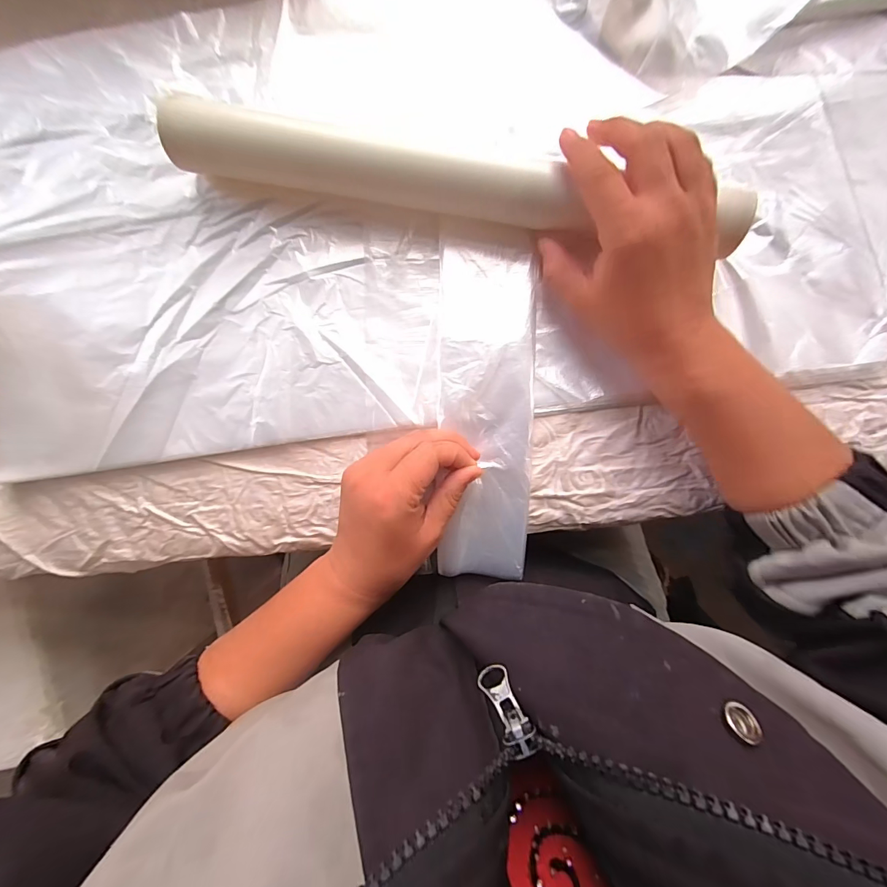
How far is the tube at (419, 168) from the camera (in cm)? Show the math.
Edges: (158, 130), (749, 228)
Physical size ≈ 38.1 cm
Apparent size = sqrt((749 - 158)^2 + (228 - 130)^2) = 599 px
Focal length ≈ 400 px
Depth = focal length * physical size / apparent size = 400 * 38.1 / 599 = 25.4 cm
